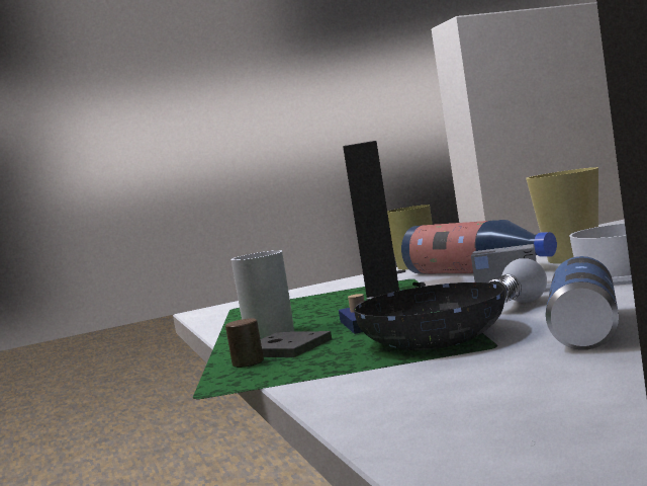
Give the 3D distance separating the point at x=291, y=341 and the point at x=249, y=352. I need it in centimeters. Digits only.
5.5

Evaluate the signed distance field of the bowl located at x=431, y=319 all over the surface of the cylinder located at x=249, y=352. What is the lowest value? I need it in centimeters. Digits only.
9.2

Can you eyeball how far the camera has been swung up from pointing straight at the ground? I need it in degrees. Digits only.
85

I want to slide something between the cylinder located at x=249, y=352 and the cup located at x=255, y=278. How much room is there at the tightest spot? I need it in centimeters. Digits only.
7.1

